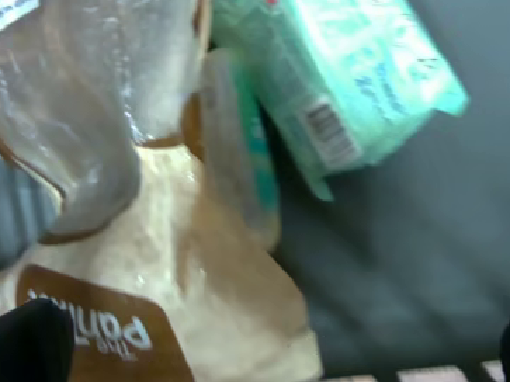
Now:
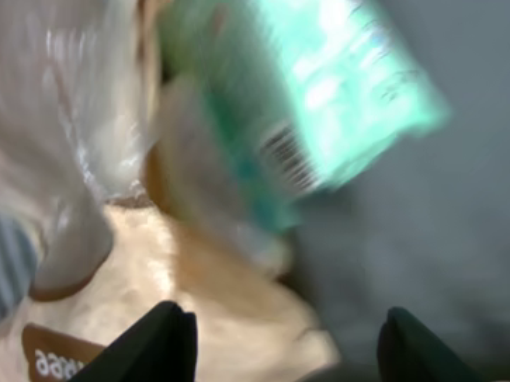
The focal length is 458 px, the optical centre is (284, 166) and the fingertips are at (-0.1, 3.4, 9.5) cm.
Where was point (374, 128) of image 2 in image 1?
[407, 105]
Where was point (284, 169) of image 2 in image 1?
[321, 141]
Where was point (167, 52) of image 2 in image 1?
[215, 31]
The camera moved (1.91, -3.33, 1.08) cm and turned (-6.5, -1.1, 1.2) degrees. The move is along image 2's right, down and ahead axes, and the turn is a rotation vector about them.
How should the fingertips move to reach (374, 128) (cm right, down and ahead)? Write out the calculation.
Same point in image 1: (407, 105)
Lens distortion: small
With the camera's turn undone = (407, 105) rotated by (6.5, 1.1, -1.2) degrees = (417, 48)
Shift in y = 48 - 128 = -80 px
Pixels from centre = 48 - 166 = -118 px
Depth = (focal length · move down - pixels from centre · move ahead) / shift = (458 · (-3.33) - (-118) · 1.08) / (-80) = (-1525.14 - (-127.44)) / (-80) = -1397.7 / (-80) = 17.5 cm
Right of the camera = (x - centre x) · depth / focal length = (374 - 284) · 17.5 / 458 = 3.4 cm
Down from the camera = (y - centre y) · depth / focal length = (128 - 166) · 17.5 / 458 = -1.5 cm
From the fingertips = (right, down, depth) - fingertips = (3.4, -1.5, 17.5) - (-0.1, 3.4, 9.5) = (3.5, -4.9, 8.0) cm
Between the fingers? no
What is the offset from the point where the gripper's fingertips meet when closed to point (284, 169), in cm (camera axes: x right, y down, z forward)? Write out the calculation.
Same point in image 1: (321, 141)
Lens distortion: small
With the camera's turn undone = (321, 141) rotated by (6.5, 1.1, -1.2) degrees = (329, 87)
Shift in y = 87 - 169 = -82 px
Pixels from centre = 87 - 166 = -79 px
Depth = (focal length · move down - pixels from centre · move ahead) / shift = (458 · (-3.33) - (-79) · 1.08) / (-82) = (-1525.14 - (-85.32)) / (-82) = -1439.82 / (-82) = 17.6 cm
Right of the camera = (x - centre x) · depth / focal length = (284 - 284) · 17.6 / 458 = 0.0 cm
Down from the camera = (y - centre y) · depth / focal length = (169 - 166) · 17.6 / 458 = 0.1 cm
From the fingertips = (right, down, depth) - fingertips = (0.0, 0.1, 17.6) - (-0.1, 3.4, 9.5) = (0.1, -3.3, 8.1) cm
Between the fingers? no
